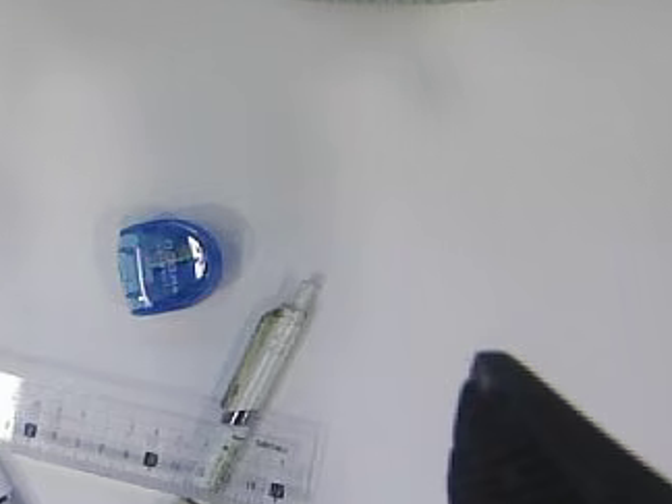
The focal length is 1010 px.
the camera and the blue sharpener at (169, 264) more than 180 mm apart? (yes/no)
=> yes
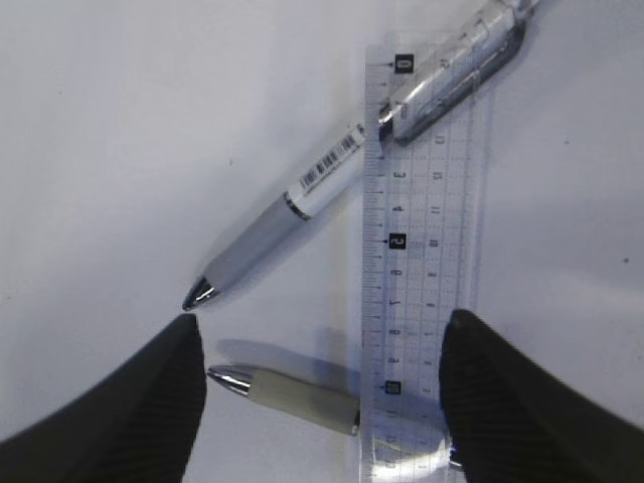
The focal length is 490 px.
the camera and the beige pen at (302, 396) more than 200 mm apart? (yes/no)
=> no
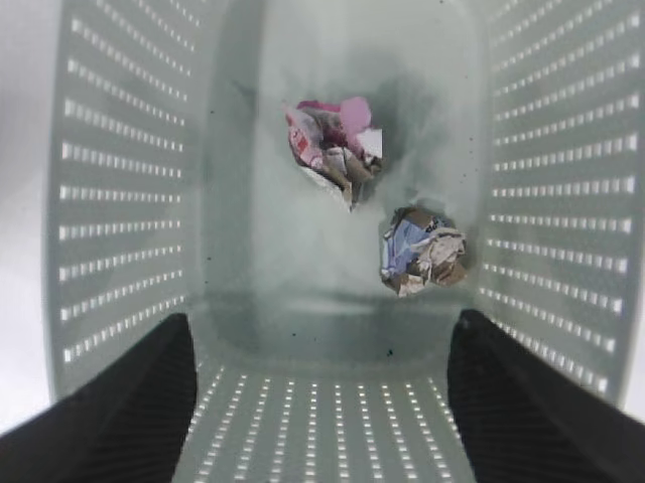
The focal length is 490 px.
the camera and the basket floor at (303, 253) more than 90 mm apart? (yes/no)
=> yes
